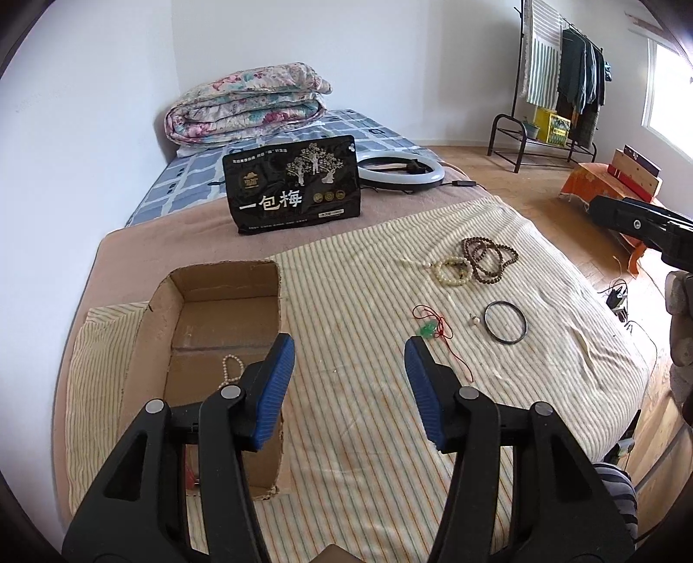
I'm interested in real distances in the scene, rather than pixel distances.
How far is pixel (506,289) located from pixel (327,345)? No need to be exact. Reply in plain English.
Roughly 274 millimetres.
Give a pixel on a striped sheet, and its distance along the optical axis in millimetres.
(368,389), 261 millimetres
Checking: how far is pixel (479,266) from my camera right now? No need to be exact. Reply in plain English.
About 373 millimetres.
